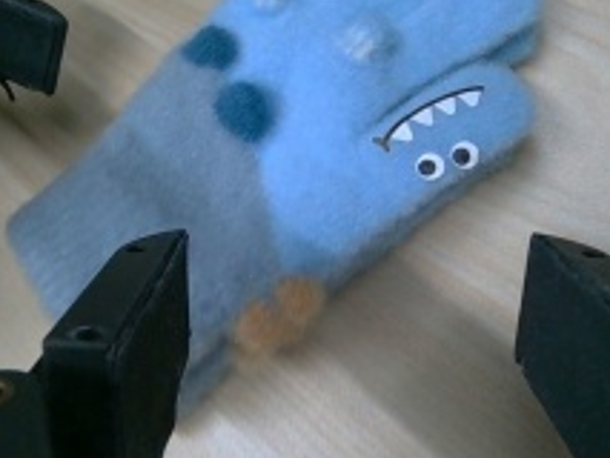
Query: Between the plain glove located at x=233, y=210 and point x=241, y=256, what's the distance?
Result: I can't see the plain glove here.
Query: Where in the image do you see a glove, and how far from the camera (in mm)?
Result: x=333, y=127, 137 mm
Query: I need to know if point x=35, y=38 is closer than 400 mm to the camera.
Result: Yes
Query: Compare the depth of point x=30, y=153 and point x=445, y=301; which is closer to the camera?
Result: Point x=445, y=301, by the look of it.
